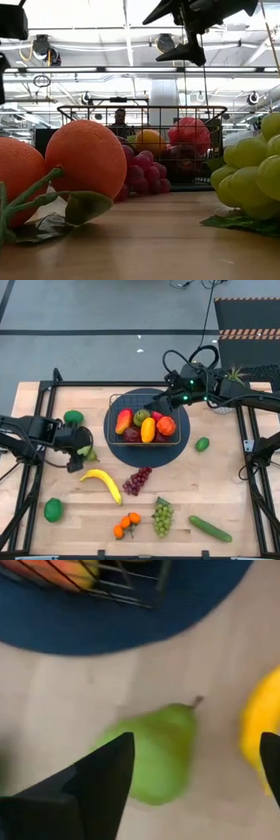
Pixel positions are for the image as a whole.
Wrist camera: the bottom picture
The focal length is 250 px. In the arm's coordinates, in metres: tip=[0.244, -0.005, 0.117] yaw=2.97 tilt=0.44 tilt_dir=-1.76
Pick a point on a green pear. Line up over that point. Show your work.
Green pear: at (154, 750)
Going straight down, the gripper lands at: (186, 737)
Error right in the image ~ -0.023 m
Error up in the image ~ -0.009 m
Image right, in the arm's axes = (cos(yaw), sin(yaw)) = (cos(2.97), sin(2.97)) = (-0.985, 0.171)
Image up, in the arm's axes = (-sin(yaw), cos(yaw)) = (-0.171, -0.985)
Move = error right * image right + error up * image up = -0.023 * (-0.985, 0.171) + (-0.009) * (-0.171, -0.985) = (0.024, 0.005) m
New position = tip + move = (0.244, -0.005) + (0.024, 0.005) = (0.268, 0.000) m
Length of the move = sqrt(0.024**2 + 0.005**2) = 0.025 m
Lined up before the move (within 0.02 m)? 0.025 >= 0.02, so no
